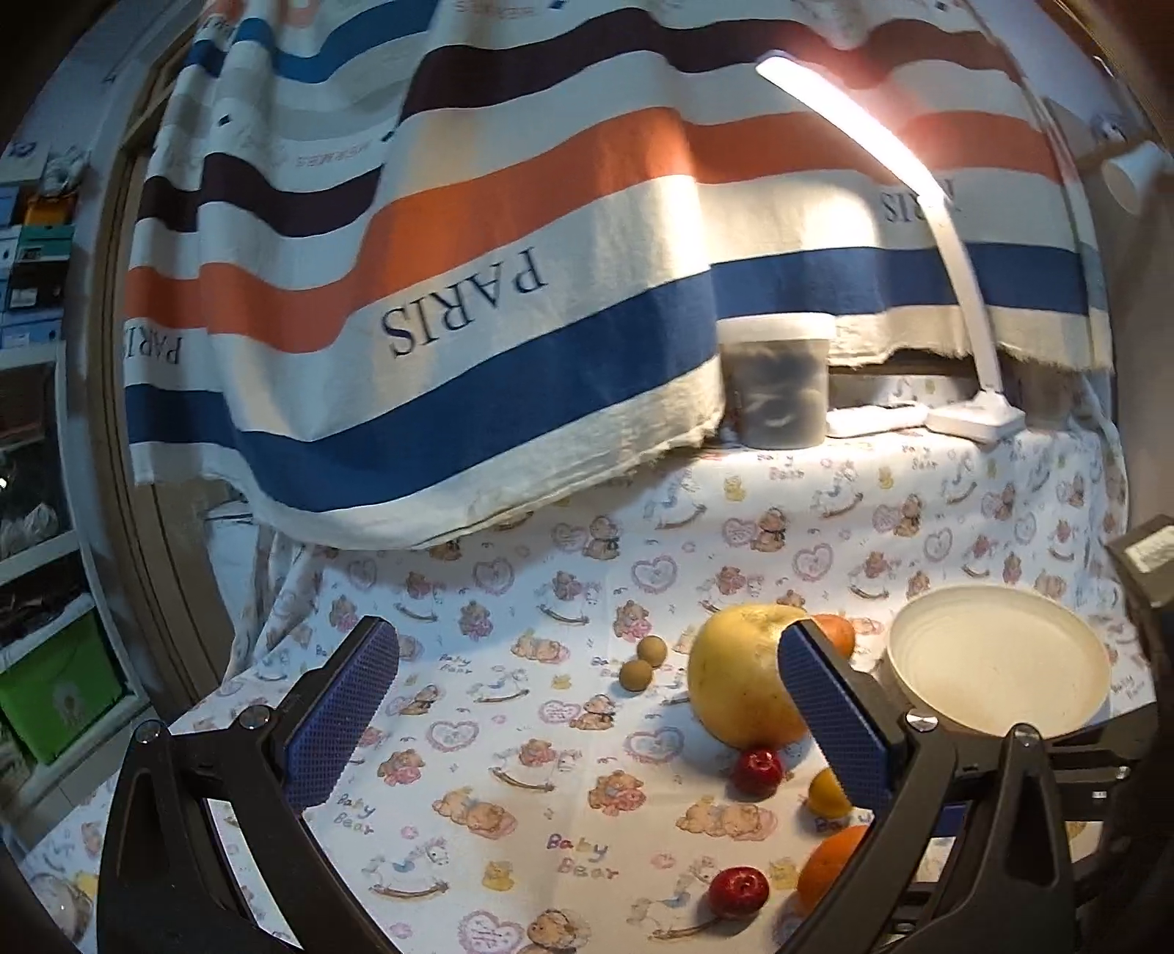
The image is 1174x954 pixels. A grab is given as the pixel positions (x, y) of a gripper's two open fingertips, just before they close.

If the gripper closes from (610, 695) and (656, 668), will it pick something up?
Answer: No

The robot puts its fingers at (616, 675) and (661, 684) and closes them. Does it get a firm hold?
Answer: Yes

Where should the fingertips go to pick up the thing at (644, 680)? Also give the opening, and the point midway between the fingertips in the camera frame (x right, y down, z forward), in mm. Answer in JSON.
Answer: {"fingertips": [[616, 676], [660, 685]], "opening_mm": 34, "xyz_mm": [37, 134, 295]}

